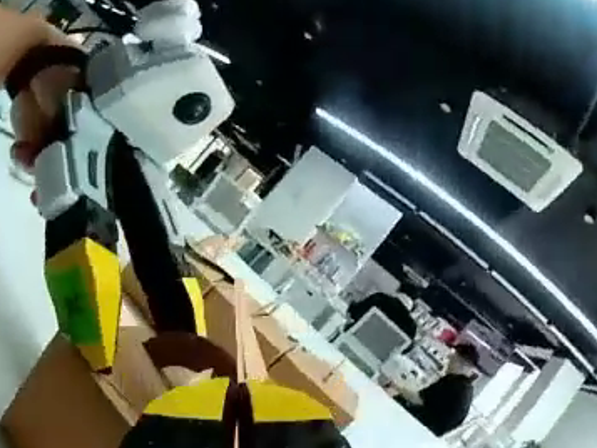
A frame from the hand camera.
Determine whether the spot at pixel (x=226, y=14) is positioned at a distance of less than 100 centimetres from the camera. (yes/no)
No
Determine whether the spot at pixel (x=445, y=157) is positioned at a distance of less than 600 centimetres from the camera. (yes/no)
Yes
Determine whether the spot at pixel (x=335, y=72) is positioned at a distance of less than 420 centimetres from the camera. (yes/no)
Yes
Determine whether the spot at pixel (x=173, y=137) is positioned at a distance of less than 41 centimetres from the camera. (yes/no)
Yes
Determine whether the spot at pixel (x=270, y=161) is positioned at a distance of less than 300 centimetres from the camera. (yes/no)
No
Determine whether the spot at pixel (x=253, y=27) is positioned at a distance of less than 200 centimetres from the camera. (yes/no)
No
